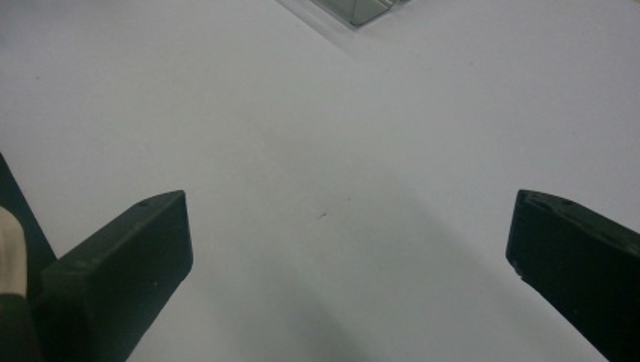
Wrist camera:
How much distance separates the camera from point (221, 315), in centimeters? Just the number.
15.6
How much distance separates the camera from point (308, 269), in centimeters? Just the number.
17.0
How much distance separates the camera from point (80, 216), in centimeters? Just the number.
17.8
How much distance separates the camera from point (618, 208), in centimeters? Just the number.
19.9
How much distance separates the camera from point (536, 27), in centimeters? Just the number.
28.8
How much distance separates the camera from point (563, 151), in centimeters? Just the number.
21.9
